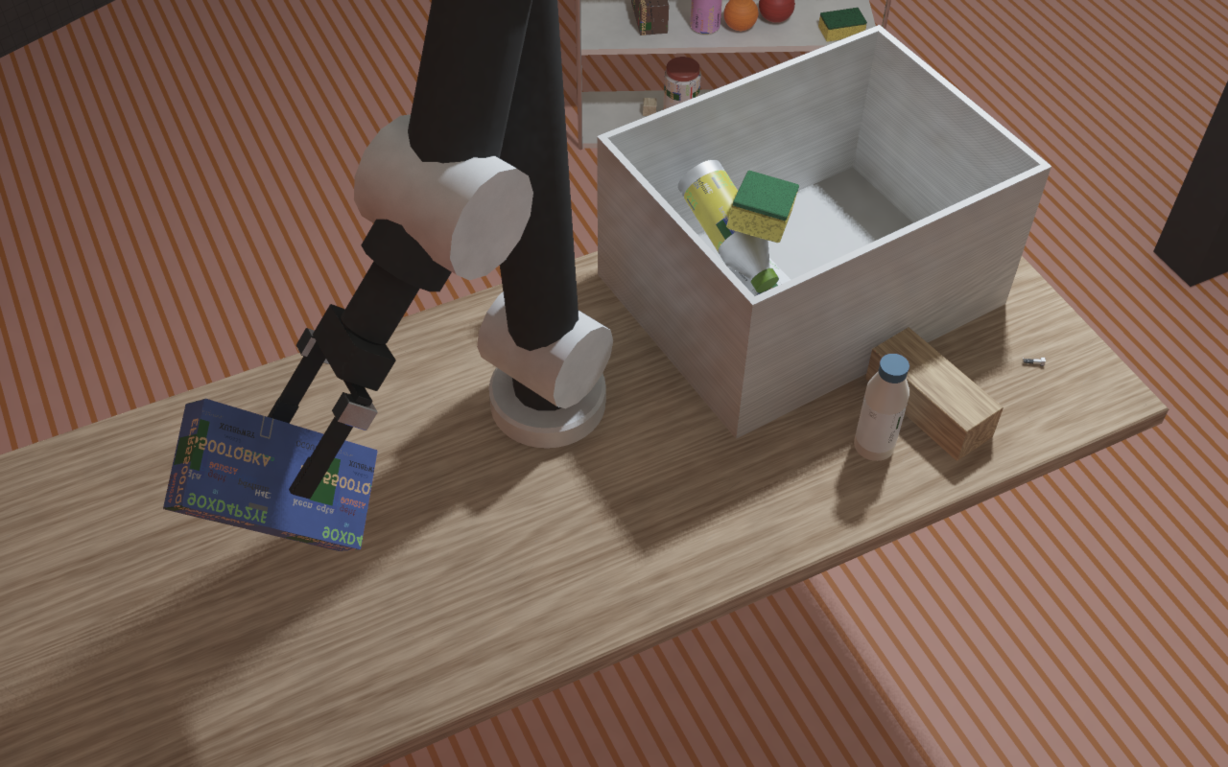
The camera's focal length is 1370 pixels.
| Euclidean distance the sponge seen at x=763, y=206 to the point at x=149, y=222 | 1.92 m. |
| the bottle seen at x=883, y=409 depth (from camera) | 1.45 m. |
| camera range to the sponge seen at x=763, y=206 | 1.49 m. |
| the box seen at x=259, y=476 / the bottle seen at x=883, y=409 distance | 0.65 m. |
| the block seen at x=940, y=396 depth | 1.50 m. |
